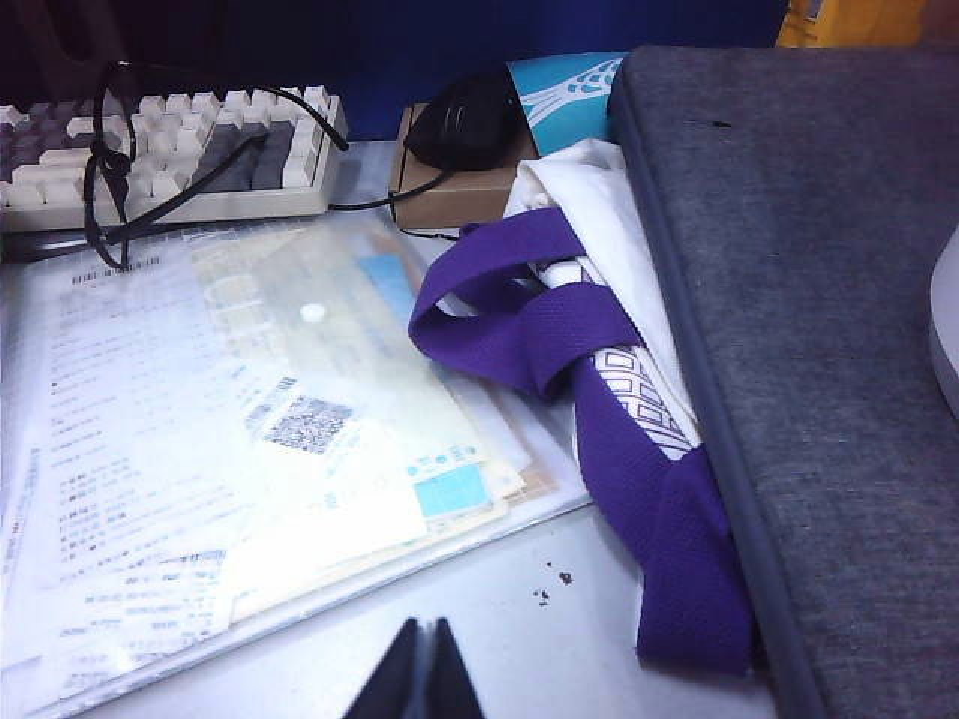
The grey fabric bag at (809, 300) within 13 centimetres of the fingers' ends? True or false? false
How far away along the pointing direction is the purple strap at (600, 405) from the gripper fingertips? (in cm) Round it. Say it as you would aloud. fourteen centimetres
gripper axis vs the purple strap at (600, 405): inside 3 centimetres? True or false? false
